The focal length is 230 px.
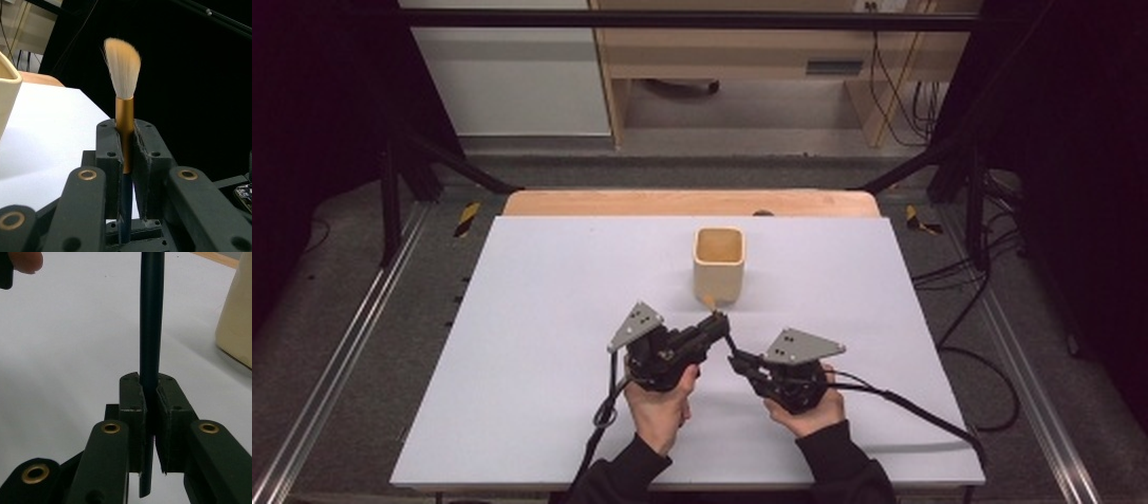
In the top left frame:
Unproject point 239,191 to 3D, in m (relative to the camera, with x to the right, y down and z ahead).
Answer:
(0.078, 0.046, 0.168)

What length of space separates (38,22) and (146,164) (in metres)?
1.690

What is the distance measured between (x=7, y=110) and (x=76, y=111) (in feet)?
0.875

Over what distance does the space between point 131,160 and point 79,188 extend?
43 mm

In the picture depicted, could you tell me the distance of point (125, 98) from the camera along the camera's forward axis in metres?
0.096

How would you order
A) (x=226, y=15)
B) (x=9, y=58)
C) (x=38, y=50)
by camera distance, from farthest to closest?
(x=38, y=50) > (x=9, y=58) > (x=226, y=15)

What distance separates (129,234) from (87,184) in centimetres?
7.6

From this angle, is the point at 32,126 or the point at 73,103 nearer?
the point at 32,126

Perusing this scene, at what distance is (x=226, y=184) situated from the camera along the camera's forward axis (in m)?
0.173

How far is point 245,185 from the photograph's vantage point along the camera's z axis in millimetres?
173

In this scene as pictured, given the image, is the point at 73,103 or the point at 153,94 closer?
the point at 73,103

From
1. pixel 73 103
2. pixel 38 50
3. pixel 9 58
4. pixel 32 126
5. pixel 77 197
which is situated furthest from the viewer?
pixel 38 50

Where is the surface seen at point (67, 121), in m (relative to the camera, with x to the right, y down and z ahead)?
(-0.109, -0.009, 0.416)

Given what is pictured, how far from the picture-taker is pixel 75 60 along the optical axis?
56.72 inches

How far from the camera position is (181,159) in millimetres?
1210

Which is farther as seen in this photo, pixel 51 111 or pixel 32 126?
pixel 51 111

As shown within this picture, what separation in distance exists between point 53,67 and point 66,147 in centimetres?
120.4

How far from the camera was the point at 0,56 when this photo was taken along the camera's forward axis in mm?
222

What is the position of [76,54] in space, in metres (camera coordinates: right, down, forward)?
(-0.312, -0.450, 1.420)

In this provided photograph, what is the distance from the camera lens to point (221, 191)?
0.563 ft

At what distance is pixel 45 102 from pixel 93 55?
1.167m

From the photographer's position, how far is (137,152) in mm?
92

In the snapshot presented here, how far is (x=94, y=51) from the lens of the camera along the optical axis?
1505 millimetres
